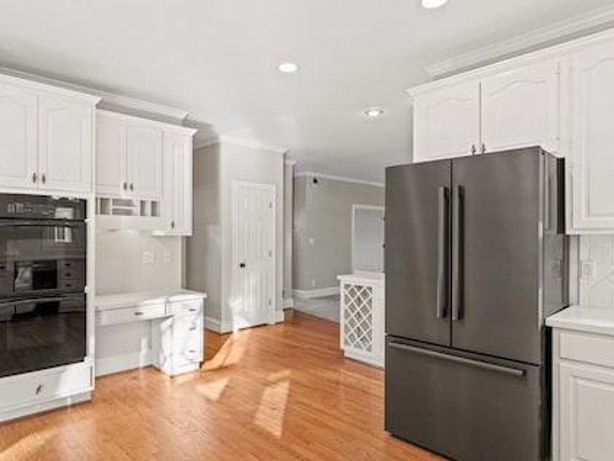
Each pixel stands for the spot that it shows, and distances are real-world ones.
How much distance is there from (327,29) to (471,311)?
2012mm

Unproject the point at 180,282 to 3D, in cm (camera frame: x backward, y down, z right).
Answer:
(-462, 58, -142)

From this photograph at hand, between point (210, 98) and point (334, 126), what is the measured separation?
5.72 feet

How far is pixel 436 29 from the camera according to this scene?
290 centimetres

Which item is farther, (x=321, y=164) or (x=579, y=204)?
(x=321, y=164)

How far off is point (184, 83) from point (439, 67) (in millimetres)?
2150

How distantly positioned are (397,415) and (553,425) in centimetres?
89

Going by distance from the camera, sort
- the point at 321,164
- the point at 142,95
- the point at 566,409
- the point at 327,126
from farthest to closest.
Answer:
the point at 321,164 > the point at 327,126 > the point at 142,95 > the point at 566,409

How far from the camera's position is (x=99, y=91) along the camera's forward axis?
12.8 ft

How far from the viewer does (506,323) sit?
2406mm

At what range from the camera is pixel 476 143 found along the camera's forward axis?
296 cm

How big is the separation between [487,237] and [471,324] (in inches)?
20.3

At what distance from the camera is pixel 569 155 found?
2637 mm

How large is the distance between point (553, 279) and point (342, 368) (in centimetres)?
243

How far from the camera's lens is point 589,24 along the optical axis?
110 inches

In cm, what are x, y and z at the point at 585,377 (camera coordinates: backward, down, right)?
(-229, 77, 145)

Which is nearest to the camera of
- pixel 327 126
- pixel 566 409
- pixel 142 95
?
pixel 566 409

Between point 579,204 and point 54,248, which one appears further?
point 54,248

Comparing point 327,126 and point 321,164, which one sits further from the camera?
point 321,164

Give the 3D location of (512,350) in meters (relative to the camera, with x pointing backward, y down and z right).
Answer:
(-2.38, 0.66, 1.12)

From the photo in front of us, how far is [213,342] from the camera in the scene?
5.34 m

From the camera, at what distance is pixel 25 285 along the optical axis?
9.63 ft

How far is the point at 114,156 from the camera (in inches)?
148
